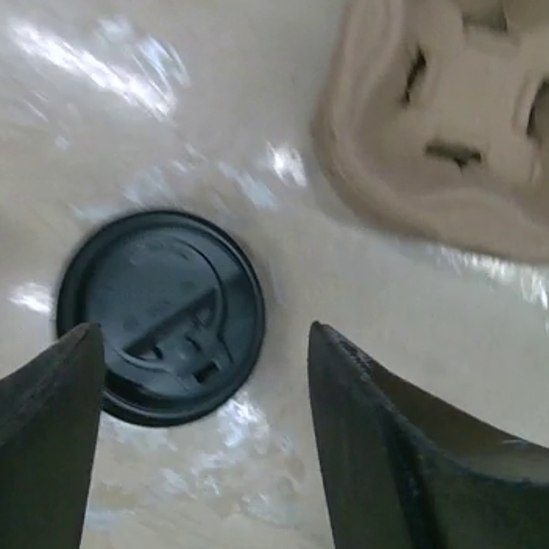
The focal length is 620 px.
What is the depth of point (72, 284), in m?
0.265
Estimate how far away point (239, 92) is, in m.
0.266
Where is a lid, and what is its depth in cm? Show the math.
Location: (169, 286)
Edge pixels: (109, 225), (220, 404)
Size in pixels = sqrt((220 - 109)^2 + (404 - 225)^2) = 211 px
Real size: about 8.9 cm
Depth = focal length * real size / size in pixels = 620 * 8.9 / 211 = 26.2 cm
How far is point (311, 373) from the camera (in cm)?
14.5
